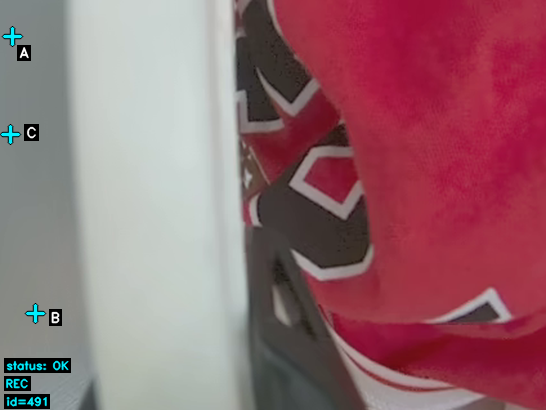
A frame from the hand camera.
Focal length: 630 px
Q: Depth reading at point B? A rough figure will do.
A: Approx. 14 inches
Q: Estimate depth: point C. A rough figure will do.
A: Approx. 13 inches
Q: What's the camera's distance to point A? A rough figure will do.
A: Approx. 13 inches
